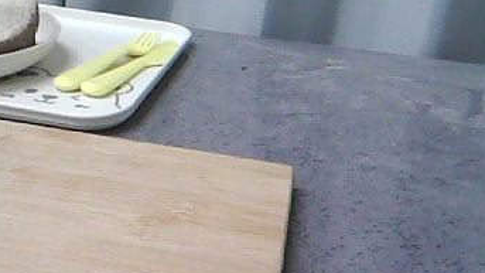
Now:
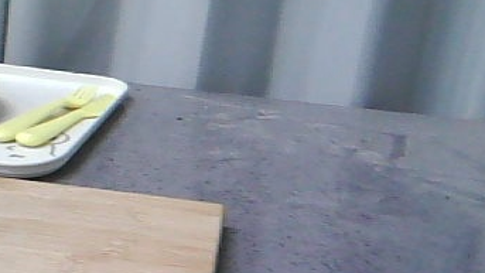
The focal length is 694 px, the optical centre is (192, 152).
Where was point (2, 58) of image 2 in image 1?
[63, 1]
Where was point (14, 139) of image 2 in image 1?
[79, 88]
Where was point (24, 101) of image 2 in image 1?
[88, 47]
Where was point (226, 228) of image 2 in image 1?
[296, 190]
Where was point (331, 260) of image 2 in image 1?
[406, 229]
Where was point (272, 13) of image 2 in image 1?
out of view
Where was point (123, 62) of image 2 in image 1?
[185, 7]
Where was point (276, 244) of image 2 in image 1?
[347, 208]
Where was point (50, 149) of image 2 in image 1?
[114, 99]
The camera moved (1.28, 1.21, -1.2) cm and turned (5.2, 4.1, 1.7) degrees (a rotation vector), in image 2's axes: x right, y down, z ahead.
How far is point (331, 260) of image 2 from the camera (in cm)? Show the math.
Same point in image 1: (406, 229)
Lens distortion: small
With the camera's turn undone = (406, 229) rotated by (-5.2, -4.1, -1.7) degrees = (358, 286)
Disparity in x = 358 - 331 = 27 px
Pixels from centre = 358 - 192 = 166 px
Depth = (focal length * move right - pixels from centre * move ahead) / disparity = (694 * 1.28 - 166 * (-1.2)) / 27 = (888.32 - (-199.2)) / 27 = 1087.52 / 27 = 40.3 cm
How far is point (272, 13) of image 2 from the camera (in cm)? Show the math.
Same point in image 1: out of view, so can't triangulate
Depth: about 76.7 cm
